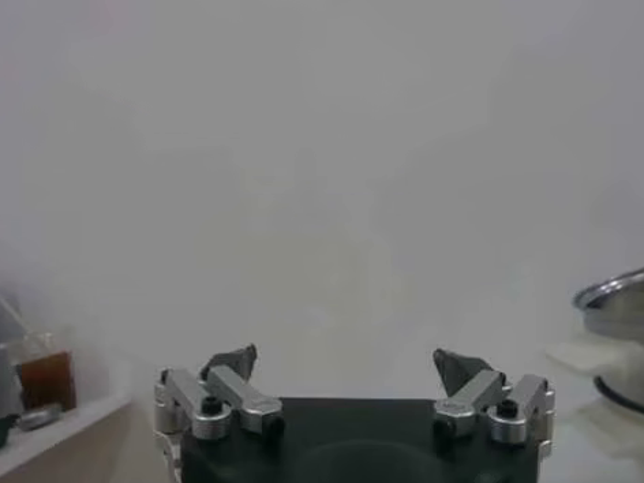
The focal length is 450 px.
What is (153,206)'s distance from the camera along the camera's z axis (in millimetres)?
748

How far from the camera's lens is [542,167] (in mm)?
678

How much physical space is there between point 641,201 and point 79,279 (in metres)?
0.90

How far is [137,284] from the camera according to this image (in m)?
0.75

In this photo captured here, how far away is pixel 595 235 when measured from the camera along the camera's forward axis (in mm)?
664

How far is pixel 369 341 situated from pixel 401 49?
1.498ft

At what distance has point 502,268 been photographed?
67.6 cm

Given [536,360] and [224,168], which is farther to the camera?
[224,168]

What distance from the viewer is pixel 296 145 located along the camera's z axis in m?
0.72

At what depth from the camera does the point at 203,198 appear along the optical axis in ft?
2.42

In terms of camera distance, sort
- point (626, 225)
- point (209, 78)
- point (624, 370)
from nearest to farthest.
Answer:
1. point (624, 370)
2. point (626, 225)
3. point (209, 78)

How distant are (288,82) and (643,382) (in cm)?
61.3

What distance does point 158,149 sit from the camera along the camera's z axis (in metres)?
0.75

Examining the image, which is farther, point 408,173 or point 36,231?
point 36,231

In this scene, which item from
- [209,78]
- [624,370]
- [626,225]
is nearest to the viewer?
[624,370]

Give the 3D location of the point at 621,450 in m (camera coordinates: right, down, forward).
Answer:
(0.213, 0.149, 0.311)

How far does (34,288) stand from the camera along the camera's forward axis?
772 mm

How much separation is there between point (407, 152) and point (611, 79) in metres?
0.33

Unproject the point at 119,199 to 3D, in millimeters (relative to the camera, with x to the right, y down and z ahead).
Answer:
(-339, -69, 757)

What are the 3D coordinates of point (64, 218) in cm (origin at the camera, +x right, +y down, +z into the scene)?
(-43.8, -3.8, 76.9)

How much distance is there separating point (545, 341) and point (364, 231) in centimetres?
31.6

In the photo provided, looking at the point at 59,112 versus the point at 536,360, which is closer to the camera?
the point at 536,360

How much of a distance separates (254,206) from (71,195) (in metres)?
0.32
